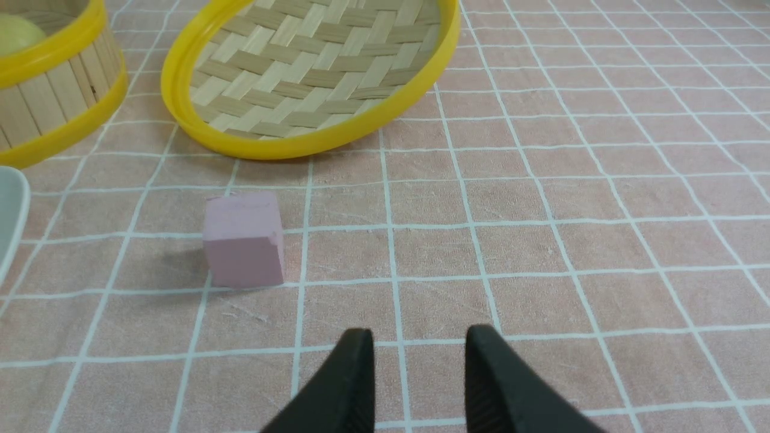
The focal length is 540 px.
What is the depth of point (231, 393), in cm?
23.8
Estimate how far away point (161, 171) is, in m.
0.35
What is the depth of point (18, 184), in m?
0.30
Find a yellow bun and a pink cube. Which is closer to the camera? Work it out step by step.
Yellow bun: at (22, 33), depth ≈ 36.4 cm
Pink cube: at (242, 224), depth ≈ 26.6 cm
Depths: 26.6 < 36.4
Closer to the camera: pink cube
